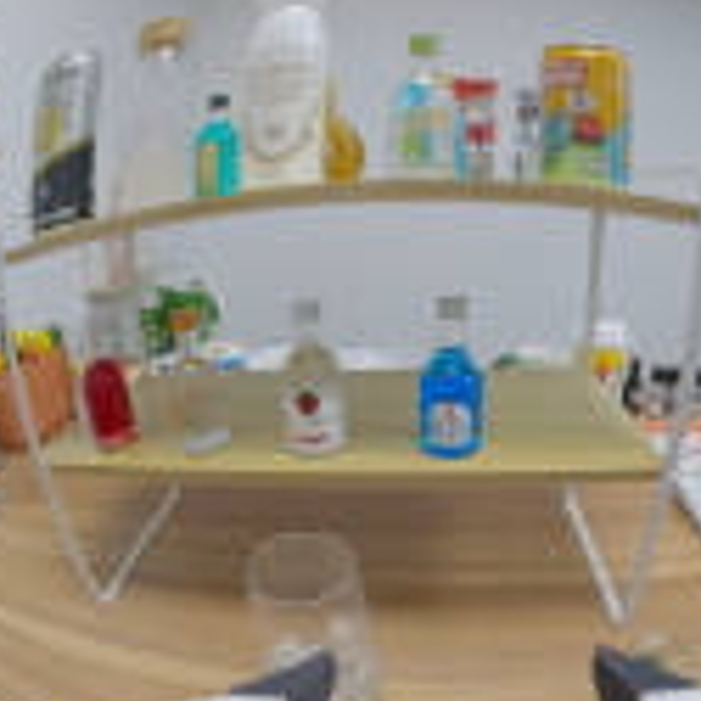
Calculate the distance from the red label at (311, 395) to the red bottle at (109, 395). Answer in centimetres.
16.4 cm
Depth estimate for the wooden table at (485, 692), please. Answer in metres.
0.274 m
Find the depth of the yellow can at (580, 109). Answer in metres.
0.228 m
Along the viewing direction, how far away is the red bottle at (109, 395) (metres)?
0.338 m
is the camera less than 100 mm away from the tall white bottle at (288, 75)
no
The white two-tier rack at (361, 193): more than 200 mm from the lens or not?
yes
